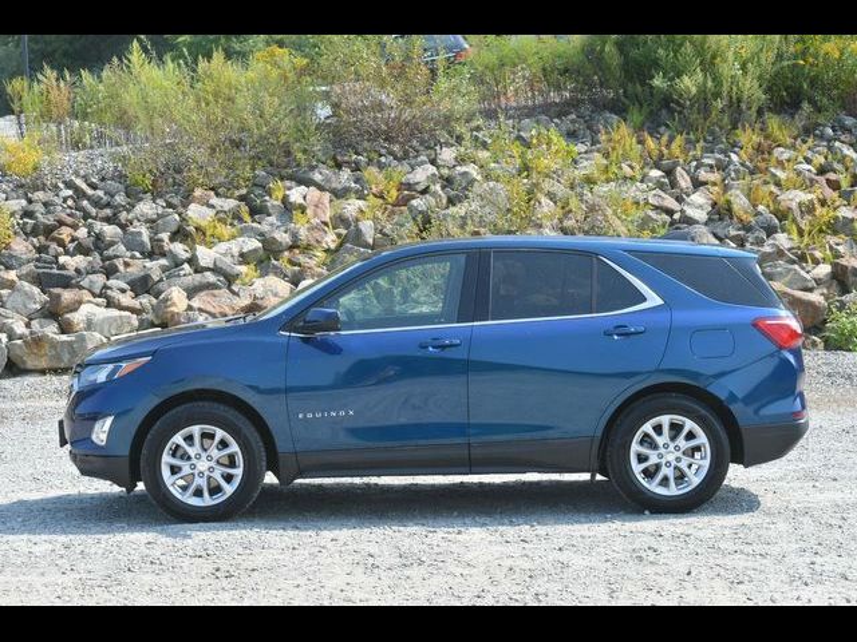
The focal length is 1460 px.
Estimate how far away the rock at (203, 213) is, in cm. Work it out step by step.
Edge pixels: (186, 210), (214, 217)
Physical span ≈ 34.6 cm
Span in pixels = √((214 - 186)² + (217 - 210)²) = 29 px
Distance = focal length · physical span / span in pixels = 1460 · 34.6 / 29 = 1741.9 cm
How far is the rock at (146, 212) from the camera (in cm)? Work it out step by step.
Edge pixels: (130, 211), (162, 211)
Physical span ≈ 37.0 cm
Span in pixels = 162 - 130 = 32 px
Distance = focal length · physical span / span in pixels = 1460 · 37.0 / 32 = 1688.1 cm
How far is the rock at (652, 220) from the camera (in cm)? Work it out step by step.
Edge pixels: (637, 224), (669, 224)
Physical span ≈ 36.8 cm
Span in pixels = 669 - 637 = 32 px
Distance = focal length · physical span / span in pixels = 1460 · 36.8 / 32 = 1679.0 cm
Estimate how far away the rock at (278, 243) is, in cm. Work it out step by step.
Edge pixels: (261, 242), (291, 242)
Physical span ≈ 34.5 cm
Span in pixels = 291 - 261 = 30 px
Distance = focal length · physical span / span in pixels = 1460 · 34.5 / 30 = 1679.0 cm
